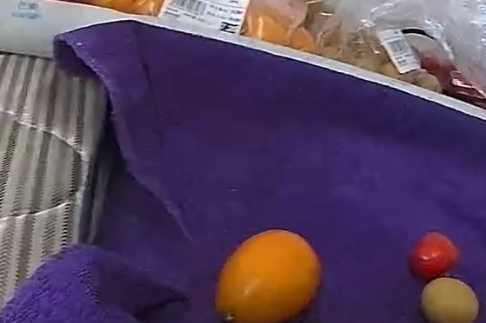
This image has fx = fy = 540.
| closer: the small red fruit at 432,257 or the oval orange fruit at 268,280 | the oval orange fruit |
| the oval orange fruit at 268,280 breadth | 41 mm |
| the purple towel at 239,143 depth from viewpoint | 276 mm |
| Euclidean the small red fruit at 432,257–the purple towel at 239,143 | 113 mm |
